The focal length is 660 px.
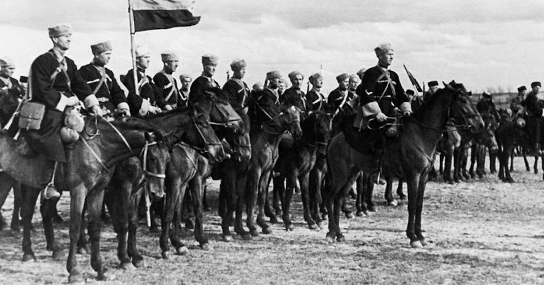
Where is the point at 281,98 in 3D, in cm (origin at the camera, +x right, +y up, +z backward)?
(19, 86, -1289)

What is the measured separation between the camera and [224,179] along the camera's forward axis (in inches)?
459

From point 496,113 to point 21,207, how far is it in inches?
608

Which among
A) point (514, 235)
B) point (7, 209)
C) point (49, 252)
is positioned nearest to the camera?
point (49, 252)

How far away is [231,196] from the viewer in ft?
37.2

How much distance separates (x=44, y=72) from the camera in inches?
312

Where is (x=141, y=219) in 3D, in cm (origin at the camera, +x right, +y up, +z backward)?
(-259, -152, -1323)

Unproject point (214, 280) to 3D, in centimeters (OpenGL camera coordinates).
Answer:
(-72, -173, -839)

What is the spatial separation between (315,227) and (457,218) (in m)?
3.35

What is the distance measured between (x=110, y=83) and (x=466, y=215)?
323 inches

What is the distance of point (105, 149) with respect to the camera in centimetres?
804

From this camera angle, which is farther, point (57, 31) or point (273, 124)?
point (273, 124)

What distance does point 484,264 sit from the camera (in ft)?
30.4

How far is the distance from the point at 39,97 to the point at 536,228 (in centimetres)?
924

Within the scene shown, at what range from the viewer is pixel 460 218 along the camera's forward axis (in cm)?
1385

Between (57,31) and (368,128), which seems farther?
(368,128)

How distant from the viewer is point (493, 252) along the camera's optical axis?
33.1 feet

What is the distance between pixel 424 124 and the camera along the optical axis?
1073 centimetres

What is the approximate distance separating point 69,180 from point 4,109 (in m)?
1.35

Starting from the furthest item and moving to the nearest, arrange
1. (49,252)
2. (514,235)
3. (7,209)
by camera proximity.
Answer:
(7,209), (514,235), (49,252)

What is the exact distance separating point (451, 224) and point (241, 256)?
497 centimetres

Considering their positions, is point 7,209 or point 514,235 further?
point 7,209

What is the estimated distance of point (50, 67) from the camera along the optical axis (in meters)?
8.01
